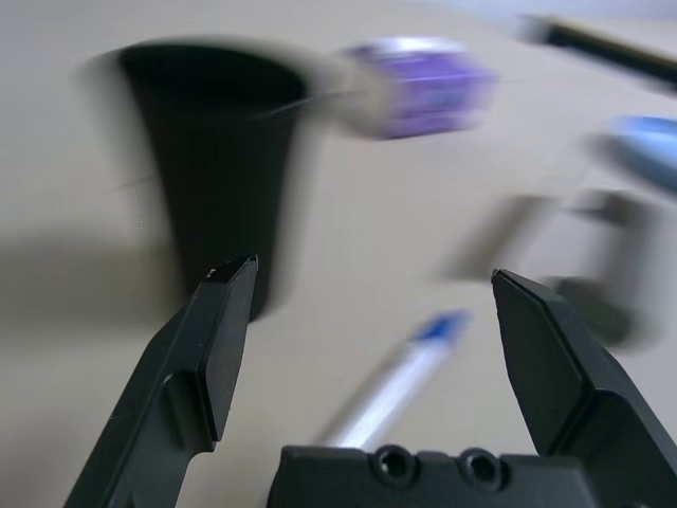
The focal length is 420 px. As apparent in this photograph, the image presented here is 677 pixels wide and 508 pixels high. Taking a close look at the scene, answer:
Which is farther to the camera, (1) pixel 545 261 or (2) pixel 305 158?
(2) pixel 305 158

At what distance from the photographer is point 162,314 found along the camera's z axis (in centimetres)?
22.6

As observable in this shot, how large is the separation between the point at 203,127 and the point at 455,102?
358 millimetres

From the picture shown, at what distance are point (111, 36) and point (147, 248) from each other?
1.557 feet

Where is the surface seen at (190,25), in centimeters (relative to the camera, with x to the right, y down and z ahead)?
(-23.3, -36.7, 65.4)

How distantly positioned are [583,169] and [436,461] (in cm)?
45.2

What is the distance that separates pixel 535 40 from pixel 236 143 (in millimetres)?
956

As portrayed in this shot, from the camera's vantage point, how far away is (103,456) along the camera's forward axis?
0.06 metres

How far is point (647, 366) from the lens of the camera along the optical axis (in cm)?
23.7

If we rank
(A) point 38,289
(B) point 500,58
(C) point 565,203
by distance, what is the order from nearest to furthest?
(A) point 38,289 → (C) point 565,203 → (B) point 500,58

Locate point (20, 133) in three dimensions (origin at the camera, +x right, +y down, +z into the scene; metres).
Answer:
(-0.269, -0.105, 0.349)

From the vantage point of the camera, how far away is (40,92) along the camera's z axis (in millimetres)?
414

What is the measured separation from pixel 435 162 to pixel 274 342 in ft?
0.84

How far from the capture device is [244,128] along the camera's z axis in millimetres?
141

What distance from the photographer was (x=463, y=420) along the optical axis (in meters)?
0.20

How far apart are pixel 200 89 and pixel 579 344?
0.18 meters

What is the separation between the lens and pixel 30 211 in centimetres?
27.7

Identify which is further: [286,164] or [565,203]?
[565,203]

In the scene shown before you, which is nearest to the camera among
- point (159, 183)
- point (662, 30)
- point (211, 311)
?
point (211, 311)

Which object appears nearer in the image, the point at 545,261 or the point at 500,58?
the point at 545,261

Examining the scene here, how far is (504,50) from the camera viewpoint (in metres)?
0.77

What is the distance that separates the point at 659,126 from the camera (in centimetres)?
51.2

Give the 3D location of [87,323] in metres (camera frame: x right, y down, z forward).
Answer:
(-0.131, 0.035, 0.216)
